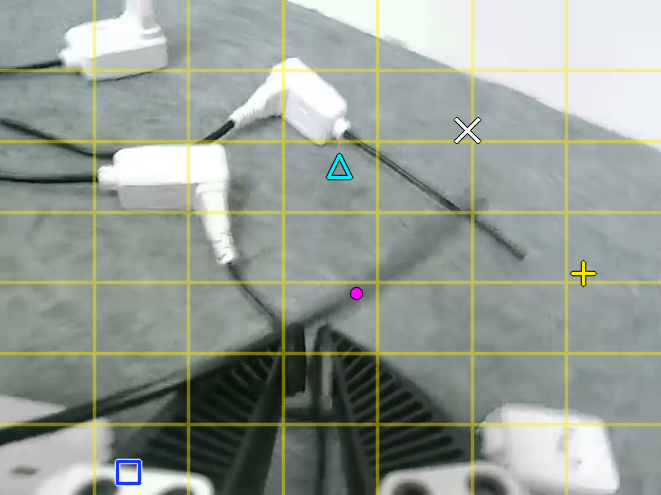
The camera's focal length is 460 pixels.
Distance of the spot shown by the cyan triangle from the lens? about 287 millimetres
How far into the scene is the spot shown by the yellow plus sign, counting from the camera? about 291 millimetres
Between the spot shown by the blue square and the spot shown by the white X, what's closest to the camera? the spot shown by the blue square
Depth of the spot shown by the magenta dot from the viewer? about 235 millimetres
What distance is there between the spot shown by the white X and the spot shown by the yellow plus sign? about 132 millimetres
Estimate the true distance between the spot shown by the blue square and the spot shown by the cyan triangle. about 237 millimetres
